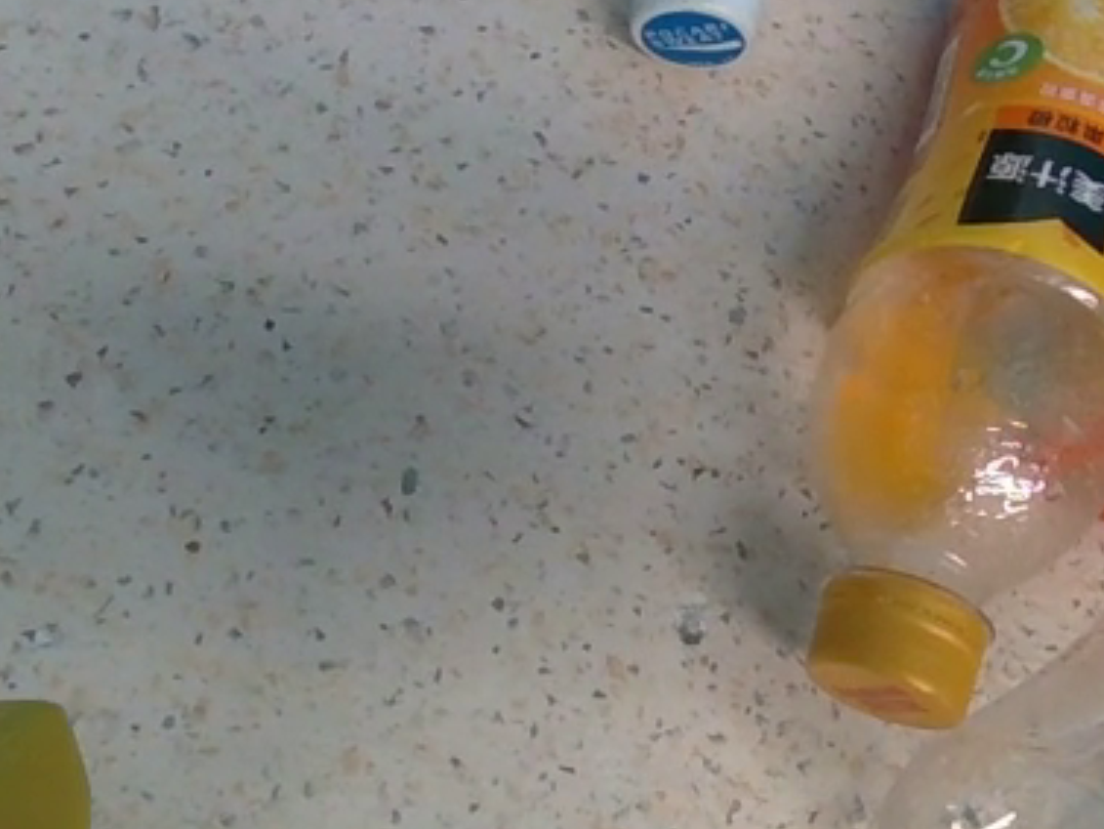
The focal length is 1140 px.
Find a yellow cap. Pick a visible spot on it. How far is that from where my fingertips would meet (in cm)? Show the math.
Where the fingertips would meet: pixel (644, 768), depth ≈ 9.3 cm
Yellow cap: pixel (900, 642), depth ≈ 19.7 cm
Ahead = object depth - fingertip depth = 19.7 - 9.3 = 10.4 cm
Right of the fingertips ≈ 4.6 cm
Down from the fingertips ≈ 1.6 cm
Total distance = √(ahead² + right² + down²) = √(10.4² + 4.6² + 1.6²) = 11.5 cm
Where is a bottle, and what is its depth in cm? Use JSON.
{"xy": [985, 352], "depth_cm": 20.7}
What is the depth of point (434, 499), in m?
0.22
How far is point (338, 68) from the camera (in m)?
0.25
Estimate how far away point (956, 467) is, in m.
0.20
